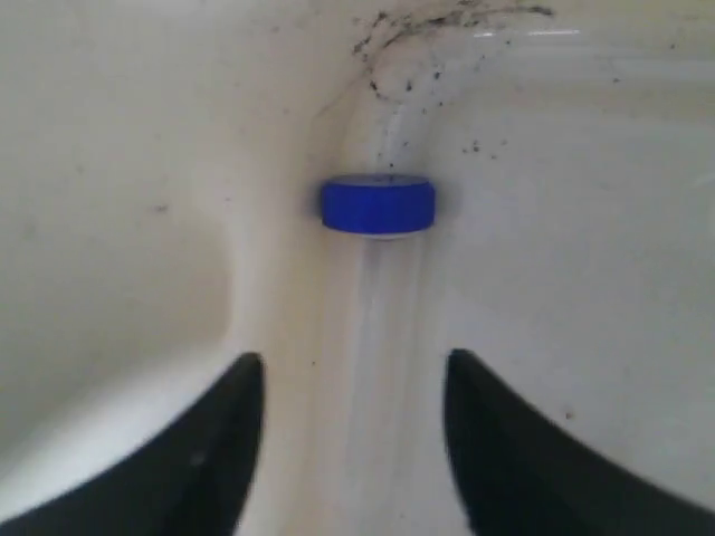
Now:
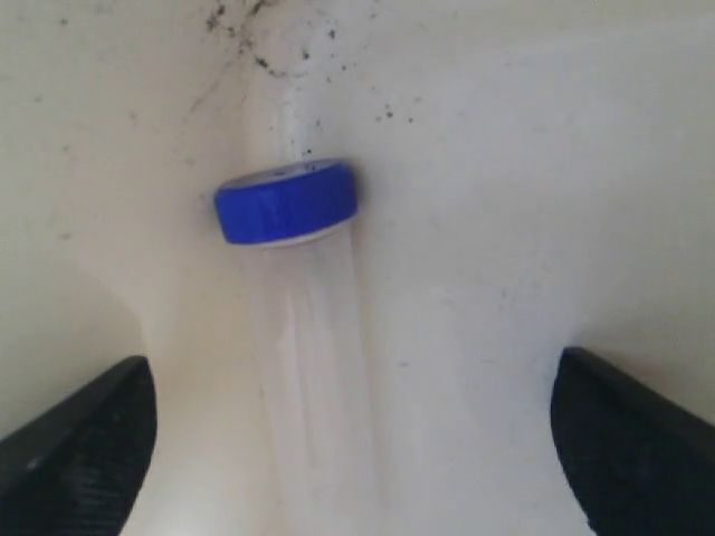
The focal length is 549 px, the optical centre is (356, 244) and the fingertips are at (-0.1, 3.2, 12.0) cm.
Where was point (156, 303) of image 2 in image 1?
[257, 272]
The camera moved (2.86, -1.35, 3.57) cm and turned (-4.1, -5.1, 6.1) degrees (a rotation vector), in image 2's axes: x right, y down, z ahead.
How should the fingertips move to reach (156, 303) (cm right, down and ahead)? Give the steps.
Same point in image 1: (257, 272)
Lens distortion: small
With the camera's turn undone = (257, 272) rotated by (4.1, 5.1, -6.1) degrees = (308, 240)
Parallax in x = 308 − 156 = 152 px
Pixels from centre = 308 − 356 = -48 px
Depth = (focal length × move right − pixels from centre × move ahead) ÷ parallax = (549 × 2.86 − (-48) × 3.57) ÷ 152 = (1570.14 − (-171.36)) ÷ 152 = 1741.5 ÷ 152 = 11.5 cm
Right of the camera = (x − centre x) × depth ÷ focal length = (156 − 356) × 11.5 ÷ 549 = -4.2 cm
Down from the camera = (y − centre y) × depth ÷ focal length = (303 − 244) × 11.5 ÷ 549 = 1.2 cm
From the fingertips = (right, down, depth) − fingertips = (-4.2, 1.2, 11.5) − (-0.1, 3.2, 12.0) = (-4.1, -2.0, -0.5) cm
If I closed now, would that point be between the fingertips? no
